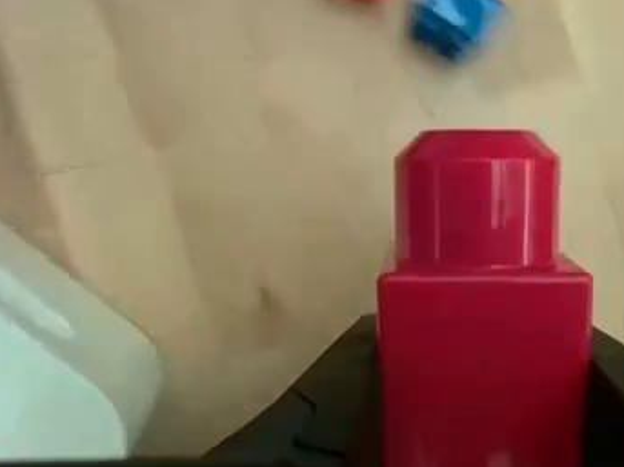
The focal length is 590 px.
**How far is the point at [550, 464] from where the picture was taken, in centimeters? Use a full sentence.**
The depth of the point at [550, 464] is 8.1 cm.

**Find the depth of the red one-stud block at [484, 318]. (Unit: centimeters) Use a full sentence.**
The distance between the lens and the red one-stud block at [484, 318] is 7.9 cm.

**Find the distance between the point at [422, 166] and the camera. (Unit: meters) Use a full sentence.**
The depth of the point at [422, 166] is 0.083 m.

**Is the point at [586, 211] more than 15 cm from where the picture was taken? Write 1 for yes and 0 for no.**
1

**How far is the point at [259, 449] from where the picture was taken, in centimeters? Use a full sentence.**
The depth of the point at [259, 449] is 6.3 cm.

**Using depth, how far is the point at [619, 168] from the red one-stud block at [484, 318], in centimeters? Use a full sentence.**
The vector from the point at [619, 168] to the red one-stud block at [484, 318] has a length of 21.3 cm.

